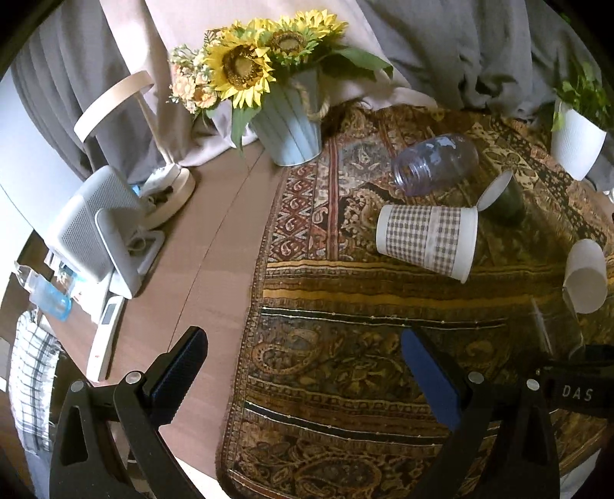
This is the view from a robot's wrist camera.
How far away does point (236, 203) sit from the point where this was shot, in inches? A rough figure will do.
Roughly 15 inches.
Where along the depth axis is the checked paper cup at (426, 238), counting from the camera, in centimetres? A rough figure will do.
Roughly 18 centimetres.
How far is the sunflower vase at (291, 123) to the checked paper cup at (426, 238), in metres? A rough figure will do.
Roughly 0.27 metres.
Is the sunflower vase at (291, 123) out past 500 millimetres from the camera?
No.
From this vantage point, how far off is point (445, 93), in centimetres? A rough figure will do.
Roughly 33 centimetres.
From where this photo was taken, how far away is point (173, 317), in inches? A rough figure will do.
Roughly 11 inches.
